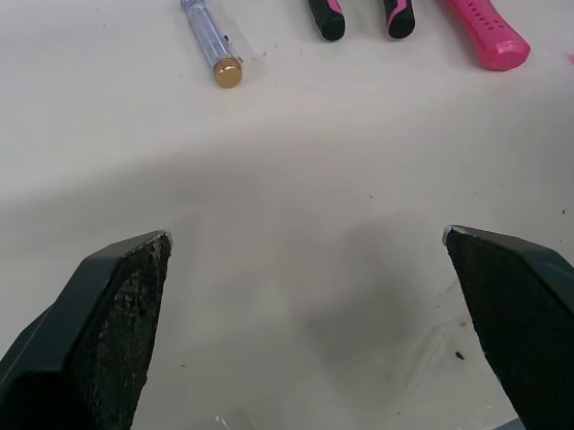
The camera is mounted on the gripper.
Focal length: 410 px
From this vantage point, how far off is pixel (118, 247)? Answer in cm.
The depth is 8.3 cm.
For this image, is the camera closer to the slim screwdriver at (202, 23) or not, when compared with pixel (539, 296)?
no
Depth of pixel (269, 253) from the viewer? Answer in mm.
Its depth is about 139 mm.
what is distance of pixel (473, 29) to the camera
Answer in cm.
Around 19.5 cm.
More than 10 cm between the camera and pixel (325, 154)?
yes
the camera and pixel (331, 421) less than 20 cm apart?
yes
